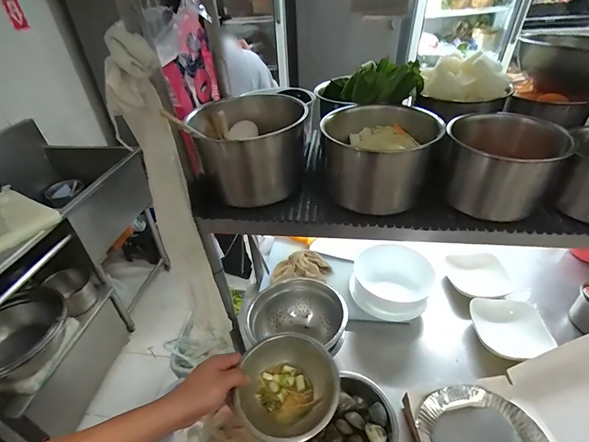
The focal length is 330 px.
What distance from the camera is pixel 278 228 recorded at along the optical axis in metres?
0.46

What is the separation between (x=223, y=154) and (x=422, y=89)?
322 millimetres

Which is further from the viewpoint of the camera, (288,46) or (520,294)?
(288,46)

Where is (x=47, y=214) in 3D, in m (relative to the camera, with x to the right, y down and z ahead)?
(-0.847, -0.022, 1.129)

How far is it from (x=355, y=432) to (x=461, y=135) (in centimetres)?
50.8

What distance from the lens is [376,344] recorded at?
77.5cm

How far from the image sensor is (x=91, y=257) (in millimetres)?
1418

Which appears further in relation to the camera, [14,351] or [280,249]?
[14,351]

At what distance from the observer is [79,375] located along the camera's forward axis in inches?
64.95

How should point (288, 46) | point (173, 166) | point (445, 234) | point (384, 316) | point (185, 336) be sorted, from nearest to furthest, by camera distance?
point (173, 166)
point (445, 234)
point (384, 316)
point (185, 336)
point (288, 46)

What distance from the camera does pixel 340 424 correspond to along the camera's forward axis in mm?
573

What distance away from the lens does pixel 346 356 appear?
0.77m

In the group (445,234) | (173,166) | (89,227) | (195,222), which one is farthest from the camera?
(89,227)

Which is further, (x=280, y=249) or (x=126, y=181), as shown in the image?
(x=126, y=181)

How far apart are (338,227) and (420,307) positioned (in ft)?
1.33

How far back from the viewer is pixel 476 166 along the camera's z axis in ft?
1.38

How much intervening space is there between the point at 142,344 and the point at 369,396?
1403mm

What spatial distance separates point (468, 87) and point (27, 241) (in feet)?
4.18

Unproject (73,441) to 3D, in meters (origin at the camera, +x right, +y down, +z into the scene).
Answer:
(-0.256, 0.254, 0.380)

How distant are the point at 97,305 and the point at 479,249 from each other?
150.1 cm

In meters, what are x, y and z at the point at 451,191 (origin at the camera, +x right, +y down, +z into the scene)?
(0.214, -0.041, 0.449)

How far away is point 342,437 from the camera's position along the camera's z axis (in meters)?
0.56

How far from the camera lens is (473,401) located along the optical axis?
62.5 cm
